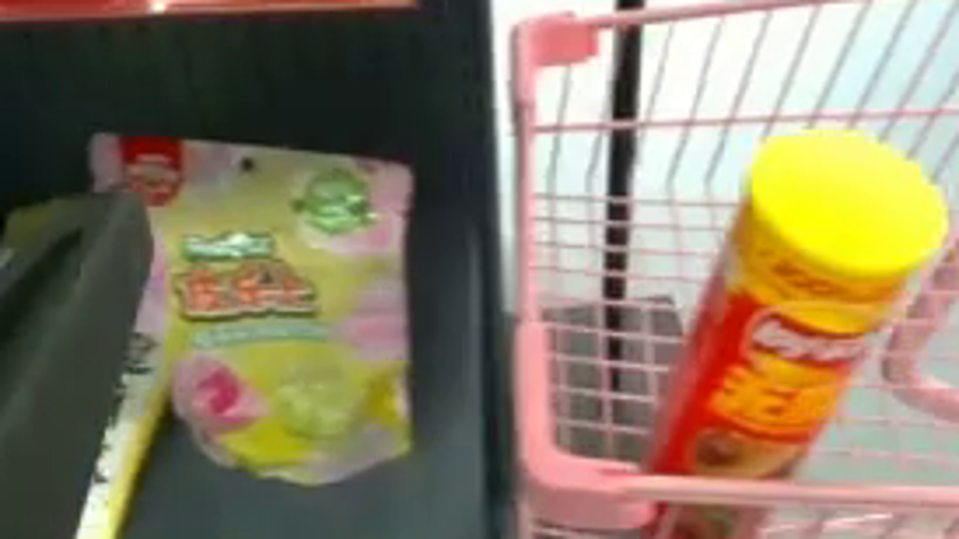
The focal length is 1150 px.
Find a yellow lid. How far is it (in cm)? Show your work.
Position in the image: (845, 197)
Endpoints: (750, 204), (943, 204)
Size in the image = 943 - 750 = 193 px
True size ≈ 7.1 cm
Depth = focal length · true size / size in the image = 1150 · 7.1 / 193 = 42.3 cm
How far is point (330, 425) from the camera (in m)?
0.651
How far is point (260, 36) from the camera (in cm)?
73.6
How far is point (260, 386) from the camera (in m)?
0.637
